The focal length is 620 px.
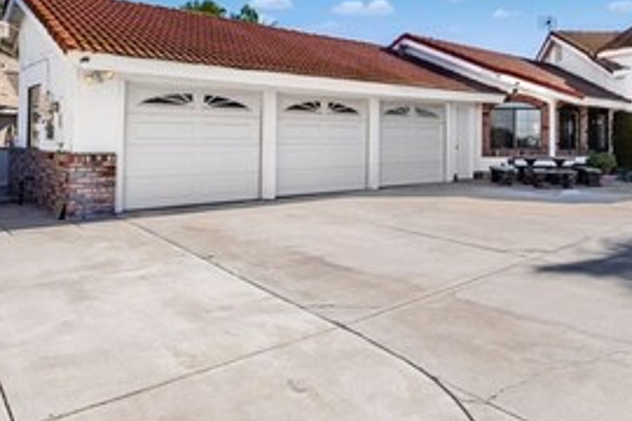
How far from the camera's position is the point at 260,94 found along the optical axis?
1356 centimetres

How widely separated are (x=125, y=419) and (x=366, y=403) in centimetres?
147

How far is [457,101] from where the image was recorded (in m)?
18.5

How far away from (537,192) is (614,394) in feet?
42.4

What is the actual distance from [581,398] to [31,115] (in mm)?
13679

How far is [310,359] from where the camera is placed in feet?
15.9

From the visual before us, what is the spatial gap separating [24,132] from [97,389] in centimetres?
1236

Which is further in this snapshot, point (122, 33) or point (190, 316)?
point (122, 33)

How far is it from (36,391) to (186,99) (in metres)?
8.95

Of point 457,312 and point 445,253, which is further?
point 445,253

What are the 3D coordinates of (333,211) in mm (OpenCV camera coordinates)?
(388, -43, 12274)

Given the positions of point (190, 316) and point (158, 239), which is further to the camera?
point (158, 239)

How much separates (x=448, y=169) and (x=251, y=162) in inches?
299

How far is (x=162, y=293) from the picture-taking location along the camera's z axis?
21.7 ft

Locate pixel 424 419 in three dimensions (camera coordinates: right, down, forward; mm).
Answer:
(680, 1243, 3927)

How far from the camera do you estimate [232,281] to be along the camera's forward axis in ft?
23.1

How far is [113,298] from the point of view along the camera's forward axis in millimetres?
6469

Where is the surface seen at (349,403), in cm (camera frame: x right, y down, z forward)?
(24, 120, 414)

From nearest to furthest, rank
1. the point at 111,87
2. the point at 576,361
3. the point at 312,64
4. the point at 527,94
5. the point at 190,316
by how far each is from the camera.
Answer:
the point at 576,361
the point at 190,316
the point at 111,87
the point at 312,64
the point at 527,94

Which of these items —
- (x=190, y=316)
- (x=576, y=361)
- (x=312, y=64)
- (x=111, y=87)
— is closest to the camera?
(x=576, y=361)

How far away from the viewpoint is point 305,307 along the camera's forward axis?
20.0 ft

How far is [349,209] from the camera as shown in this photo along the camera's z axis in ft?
41.3

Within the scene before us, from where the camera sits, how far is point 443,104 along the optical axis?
60.5 feet
